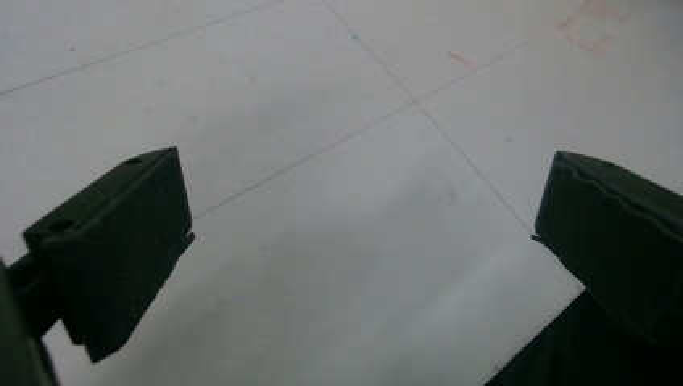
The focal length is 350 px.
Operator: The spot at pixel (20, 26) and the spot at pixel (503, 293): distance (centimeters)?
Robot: 24.5
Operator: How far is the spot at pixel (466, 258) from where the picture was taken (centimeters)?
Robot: 14.0
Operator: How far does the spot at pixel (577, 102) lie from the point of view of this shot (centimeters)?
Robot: 18.4
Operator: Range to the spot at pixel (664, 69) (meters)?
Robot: 0.202
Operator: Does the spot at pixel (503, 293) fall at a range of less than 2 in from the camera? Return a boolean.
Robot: false
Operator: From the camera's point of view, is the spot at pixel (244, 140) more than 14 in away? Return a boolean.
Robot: false
